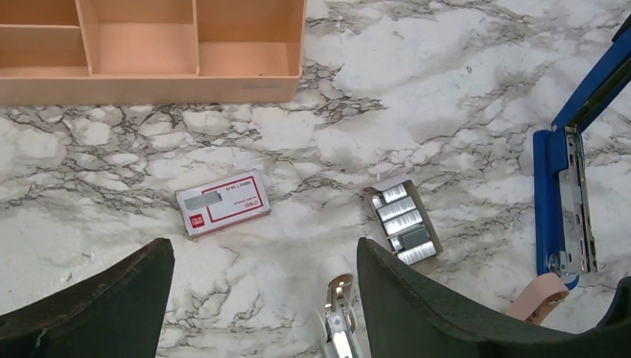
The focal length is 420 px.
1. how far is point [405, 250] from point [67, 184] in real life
The straight-line distance between point [67, 184] and point [405, 250] is 27.9 cm.
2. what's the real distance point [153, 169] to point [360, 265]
The straight-line distance between point [153, 169] and point [360, 265] is 24.6 cm.
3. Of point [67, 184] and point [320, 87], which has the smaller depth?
In the comparison between point [67, 184] and point [320, 87], the closer to the camera is point [67, 184].
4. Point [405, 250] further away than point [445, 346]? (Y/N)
Y
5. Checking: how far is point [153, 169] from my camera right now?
Measured from the camera, point [153, 169] is 33.2 cm away.
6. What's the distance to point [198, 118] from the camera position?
In this image, the depth of point [198, 118] is roughly 35.3 cm.
